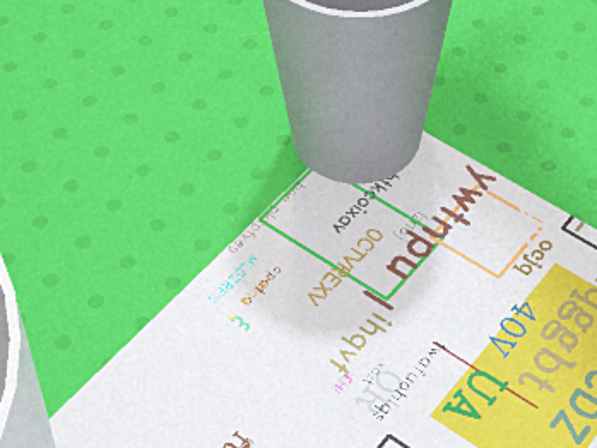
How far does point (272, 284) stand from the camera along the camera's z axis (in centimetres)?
59.0

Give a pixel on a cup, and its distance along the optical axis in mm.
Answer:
(356, 57), 544 mm

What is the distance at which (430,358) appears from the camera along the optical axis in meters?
0.565

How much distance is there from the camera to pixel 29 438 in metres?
0.453

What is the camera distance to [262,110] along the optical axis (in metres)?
0.651
